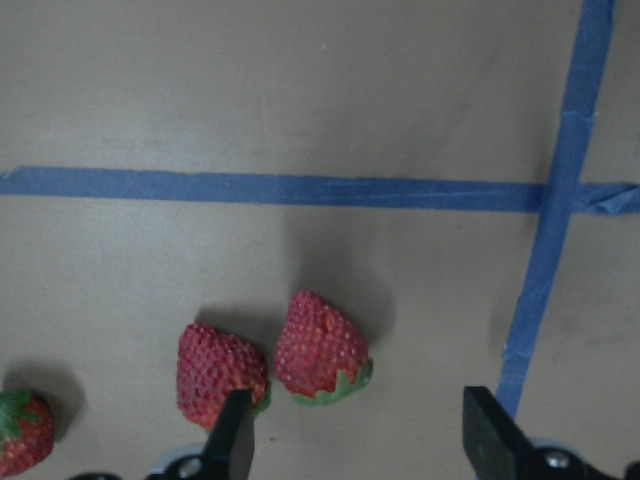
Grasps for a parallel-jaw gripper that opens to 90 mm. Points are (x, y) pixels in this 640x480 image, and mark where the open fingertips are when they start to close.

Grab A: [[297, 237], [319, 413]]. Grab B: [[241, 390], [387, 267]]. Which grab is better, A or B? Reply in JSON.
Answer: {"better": "A", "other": "blocked"}

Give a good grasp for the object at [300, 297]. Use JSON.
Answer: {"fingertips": [[294, 249], [350, 403]]}

